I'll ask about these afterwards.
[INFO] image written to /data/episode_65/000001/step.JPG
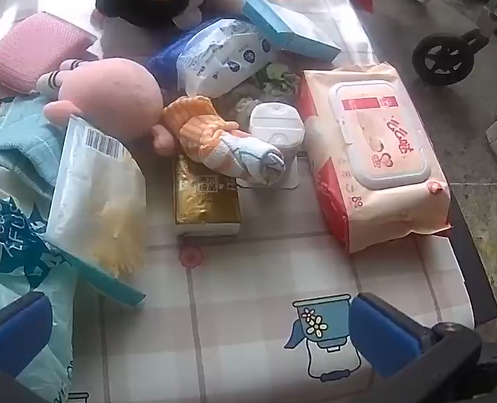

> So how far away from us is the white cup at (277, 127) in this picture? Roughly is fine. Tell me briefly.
Roughly 40 cm.
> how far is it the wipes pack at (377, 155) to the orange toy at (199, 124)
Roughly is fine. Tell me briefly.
About 16 cm.
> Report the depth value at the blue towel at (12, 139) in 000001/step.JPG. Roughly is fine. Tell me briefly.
I'd say 32 cm.
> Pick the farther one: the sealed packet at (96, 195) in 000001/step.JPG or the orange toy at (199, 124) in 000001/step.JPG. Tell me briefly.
The orange toy is the more distant one.
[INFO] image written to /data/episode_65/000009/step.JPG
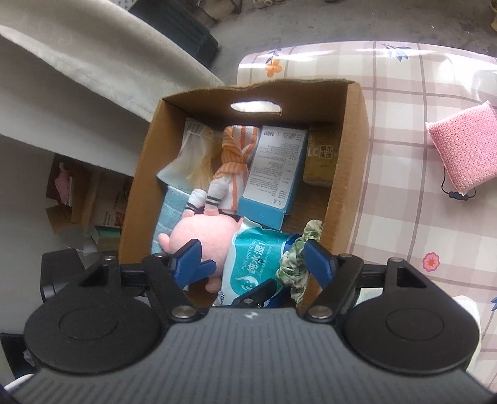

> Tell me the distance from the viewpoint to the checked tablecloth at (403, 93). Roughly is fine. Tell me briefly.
25 cm or so.
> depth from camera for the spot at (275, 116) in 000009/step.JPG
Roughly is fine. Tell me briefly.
Depth: 30 cm.
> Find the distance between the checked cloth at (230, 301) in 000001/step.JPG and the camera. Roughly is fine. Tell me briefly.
Close to 39 cm.
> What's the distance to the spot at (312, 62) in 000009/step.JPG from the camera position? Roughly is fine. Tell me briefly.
Estimated at 34 cm.
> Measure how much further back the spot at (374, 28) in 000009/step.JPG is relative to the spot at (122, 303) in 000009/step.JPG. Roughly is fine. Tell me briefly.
62 cm behind.
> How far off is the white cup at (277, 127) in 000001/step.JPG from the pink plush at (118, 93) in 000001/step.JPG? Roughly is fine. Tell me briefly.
~14 cm
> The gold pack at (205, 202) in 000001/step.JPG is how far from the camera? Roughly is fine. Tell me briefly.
Looks like 40 cm.
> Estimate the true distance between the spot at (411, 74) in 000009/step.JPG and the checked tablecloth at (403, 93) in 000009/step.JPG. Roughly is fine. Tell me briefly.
approx 4 cm
